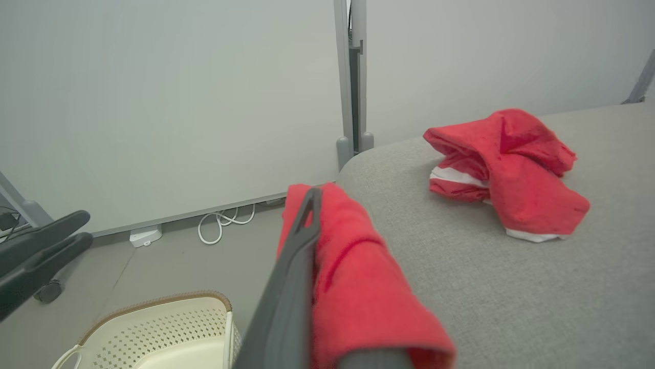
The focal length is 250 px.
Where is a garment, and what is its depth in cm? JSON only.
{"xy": [505, 163], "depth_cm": 24.7}
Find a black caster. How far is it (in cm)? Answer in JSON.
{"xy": [51, 290], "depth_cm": 67.7}
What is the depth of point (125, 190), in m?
0.730
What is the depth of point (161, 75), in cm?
58.4
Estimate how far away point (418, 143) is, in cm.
46.7
